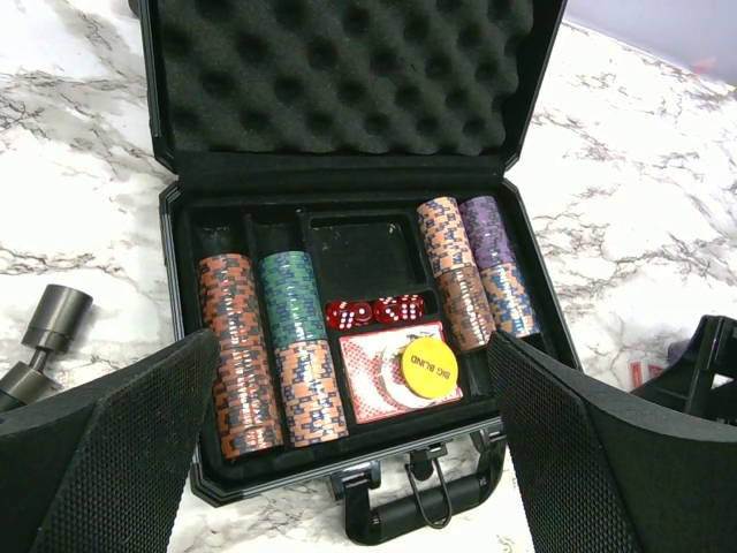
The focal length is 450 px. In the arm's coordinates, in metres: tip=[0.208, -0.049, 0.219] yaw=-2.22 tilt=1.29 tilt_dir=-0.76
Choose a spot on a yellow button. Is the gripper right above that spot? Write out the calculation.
Yellow button: at (428, 360)
Going straight down, the gripper lands at: (269, 404)
Error right in the picture ~ 0.120 m
Error up in the picture ~ 0.040 m
Picture right, in the arm's axes = (cos(yaw), sin(yaw)) = (cos(-2.22), sin(-2.22)) = (-0.605, -0.797)
Picture up, in the arm's axes = (-sin(yaw), cos(yaw)) = (0.797, -0.605)
Move = error right * picture right + error up * picture up = 0.120 * (-0.605, -0.797) + 0.040 * (0.797, -0.605) = (-0.041, -0.120) m
New position = tip + move = (0.208, -0.049) + (-0.041, -0.120) = (0.167, -0.169) m
Distance to move = sqrt((-0.041)**2 + (-0.120)**2) = 0.127 m
Lined up (within 0.02 m)? 0.127 >= 0.02, so no
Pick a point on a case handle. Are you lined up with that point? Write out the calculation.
Case handle: at (431, 507)
Going straight down, the gripper lands at: (269, 404)
Error right in the picture ~ 0.128 m
Error up in the picture ~ -0.066 m
Picture right, in the arm's axes = (cos(yaw), sin(yaw)) = (cos(-2.22), sin(-2.22)) = (-0.605, -0.797)
Picture up, in the arm's axes = (-sin(yaw), cos(yaw)) = (0.797, -0.605)
Move = error right * picture right + error up * picture up = 0.128 * (-0.605, -0.797) + (-0.066) * (0.797, -0.605) = (-0.130, -0.062) m
New position = tip + move = (0.208, -0.049) + (-0.130, -0.062) = (0.078, -0.111) m
Distance to move = sqrt((-0.130)**2 + (-0.062)**2) = 0.144 m
Lined up (within 0.02 m)? 0.144 >= 0.02, so no
